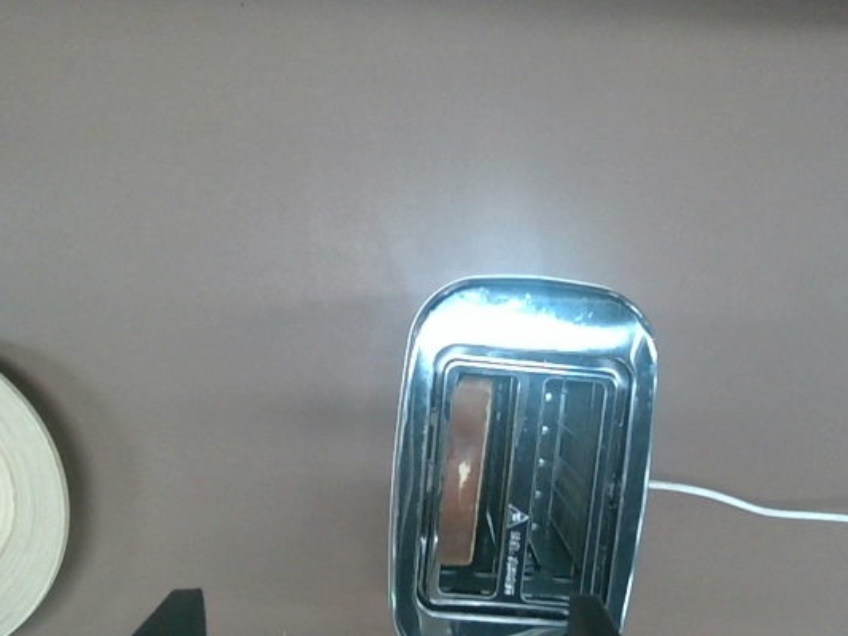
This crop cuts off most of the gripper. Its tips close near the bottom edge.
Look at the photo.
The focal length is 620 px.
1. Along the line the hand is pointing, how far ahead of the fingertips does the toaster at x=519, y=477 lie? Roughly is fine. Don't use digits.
twenty-one centimetres
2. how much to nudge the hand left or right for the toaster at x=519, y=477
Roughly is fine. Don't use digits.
right seven centimetres
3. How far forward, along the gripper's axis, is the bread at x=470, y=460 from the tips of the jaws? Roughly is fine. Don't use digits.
twenty-one centimetres
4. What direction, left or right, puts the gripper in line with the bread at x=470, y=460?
right
